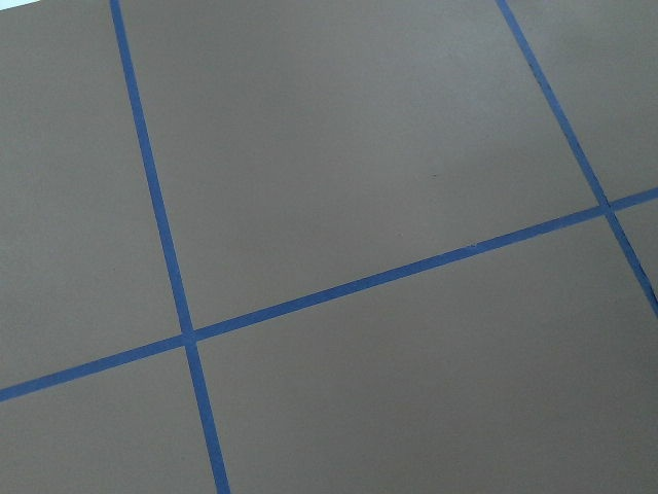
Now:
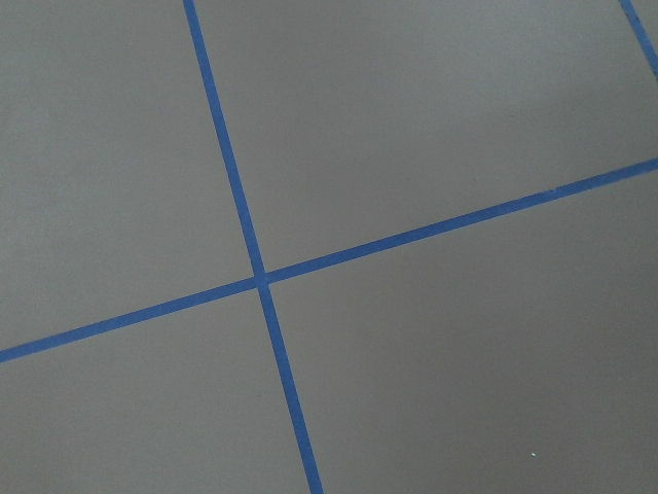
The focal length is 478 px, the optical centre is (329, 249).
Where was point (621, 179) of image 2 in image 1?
[536, 235]
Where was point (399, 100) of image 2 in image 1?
[327, 161]
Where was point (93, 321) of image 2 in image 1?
[15, 382]
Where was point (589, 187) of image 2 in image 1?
[507, 243]
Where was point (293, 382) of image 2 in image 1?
[217, 442]
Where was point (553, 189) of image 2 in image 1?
[473, 245]
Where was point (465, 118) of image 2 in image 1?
[389, 178]
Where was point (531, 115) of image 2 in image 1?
[451, 175]
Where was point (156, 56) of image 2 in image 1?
[94, 118]
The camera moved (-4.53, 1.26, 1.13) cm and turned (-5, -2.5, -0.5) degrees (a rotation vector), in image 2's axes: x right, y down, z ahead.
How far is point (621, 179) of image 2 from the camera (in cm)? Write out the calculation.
In image 1: (536, 235)
Lens distortion: small
Corrected for the turn = (536, 235) rotated by (5, 2.5, 0.5) degrees = (563, 194)
Parallax in x = 563 - 621 = -58 px
Pixels from centre = 563 - 329 = 234 px
Depth = (focal length × move right - pixels from centre × move ahead) / parallax = (478 × (-4.53) - 234 × 1.13) / (-58) = (-2165.34 - 264.42) / (-58) = -2429.76 / (-58) = 41.9 cm
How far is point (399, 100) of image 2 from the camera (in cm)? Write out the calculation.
In image 1: (327, 161)
Lens distortion: small
Corrected for the turn = (327, 161) rotated by (5, 2.5, 0.5) degrees = (349, 117)
Parallax in x = 349 - 399 = -50 px
Pixels from centre = 349 - 329 = 20 px
Depth = (focal length × move right - pixels from centre × move ahead) / parallax = (478 × (-4.53) - 20 × 1.13) / (-50) = (-2165.34 - 22.6) / (-50) = -2187.94 / (-50) = 43.8 cm
